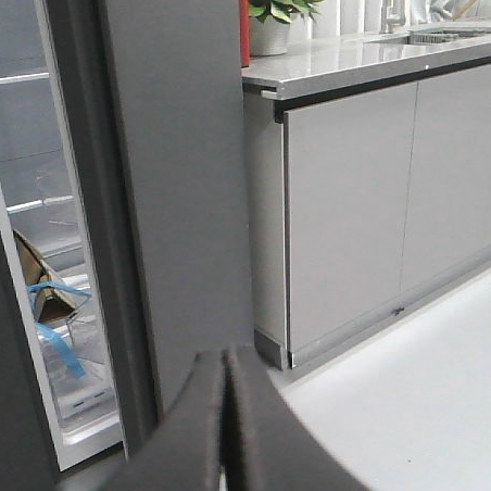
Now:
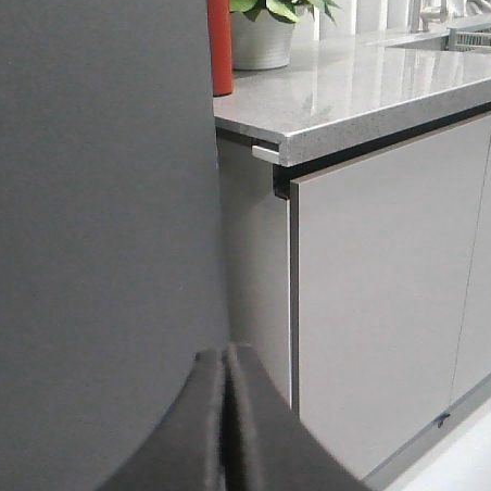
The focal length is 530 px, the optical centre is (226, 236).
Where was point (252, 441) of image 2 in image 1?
on the gripper
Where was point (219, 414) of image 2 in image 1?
on the gripper
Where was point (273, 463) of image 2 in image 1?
on the gripper
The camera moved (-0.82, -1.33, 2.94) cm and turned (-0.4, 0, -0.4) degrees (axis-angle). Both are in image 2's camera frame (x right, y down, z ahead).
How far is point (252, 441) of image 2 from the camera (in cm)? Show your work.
Match in image 1: it moves with the camera, so can't triangulate
Depth by eye ≈ 7.8 cm
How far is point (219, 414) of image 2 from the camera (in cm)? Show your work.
Match in image 1: it moves with the camera, so can't triangulate
Depth by eye ≈ 8.6 cm
